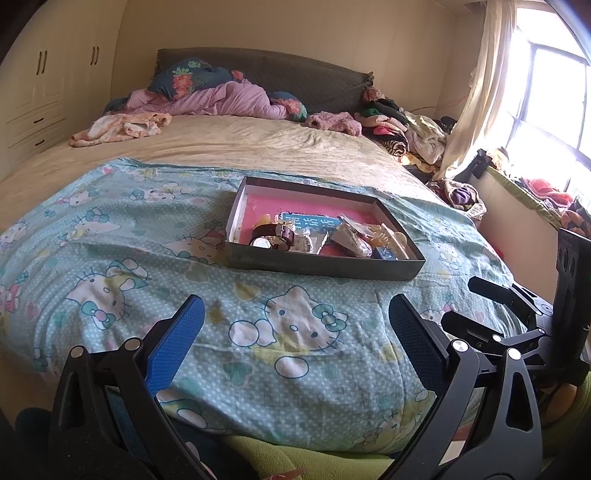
farther object (the surface at (x=396, y=378) | the surface at (x=381, y=338))	surface at (x=381, y=338)
farther object (the surface at (x=368, y=129) | the surface at (x=468, y=347))	surface at (x=368, y=129)
farther object (the surface at (x=301, y=375) | the surface at (x=388, y=122))	surface at (x=388, y=122)
camera-to-surface at (x=183, y=67) distance (cm)	103
the surface at (x=468, y=347) distance from the surface at (x=396, y=378) (cm)	20
direct distance the surface at (x=381, y=338)–the surface at (x=301, y=375) (cm)	11
